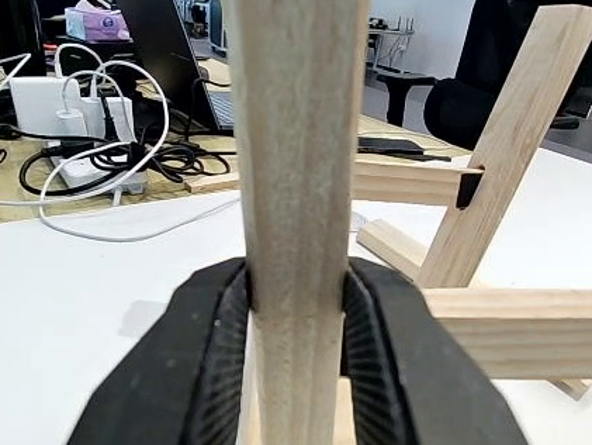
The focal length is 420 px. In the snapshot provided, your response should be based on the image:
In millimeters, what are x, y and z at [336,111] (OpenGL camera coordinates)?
(7, 20, -79)

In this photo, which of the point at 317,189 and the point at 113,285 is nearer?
the point at 317,189

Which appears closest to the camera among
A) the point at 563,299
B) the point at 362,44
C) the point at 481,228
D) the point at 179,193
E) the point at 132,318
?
the point at 362,44

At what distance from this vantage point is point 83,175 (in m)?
0.494

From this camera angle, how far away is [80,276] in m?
0.352

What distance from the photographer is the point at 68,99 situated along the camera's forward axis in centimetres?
54.1

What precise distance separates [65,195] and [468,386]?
1.669ft

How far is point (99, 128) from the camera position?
557 mm

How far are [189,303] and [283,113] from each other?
0.038 meters

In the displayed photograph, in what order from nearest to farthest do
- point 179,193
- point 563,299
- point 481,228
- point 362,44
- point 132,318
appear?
1. point 362,44
2. point 563,299
3. point 481,228
4. point 132,318
5. point 179,193

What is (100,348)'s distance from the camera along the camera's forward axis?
0.920 ft

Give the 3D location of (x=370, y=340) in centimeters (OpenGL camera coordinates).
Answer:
(1.3, -2.0, -7.0)

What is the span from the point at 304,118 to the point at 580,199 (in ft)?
2.425

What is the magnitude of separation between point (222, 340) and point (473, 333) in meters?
0.078

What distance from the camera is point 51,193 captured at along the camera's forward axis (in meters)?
0.478

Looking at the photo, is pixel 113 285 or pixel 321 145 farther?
pixel 113 285

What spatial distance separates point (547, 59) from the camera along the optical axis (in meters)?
0.219

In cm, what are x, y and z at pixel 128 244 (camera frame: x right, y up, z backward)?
(-15.9, -2.1, -40.4)

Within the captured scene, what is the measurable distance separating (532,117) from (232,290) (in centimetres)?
20.7

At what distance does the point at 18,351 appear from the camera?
27.1cm

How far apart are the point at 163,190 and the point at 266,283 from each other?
48.5cm

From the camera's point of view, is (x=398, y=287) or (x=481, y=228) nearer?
(x=398, y=287)

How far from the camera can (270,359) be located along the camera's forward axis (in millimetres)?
101
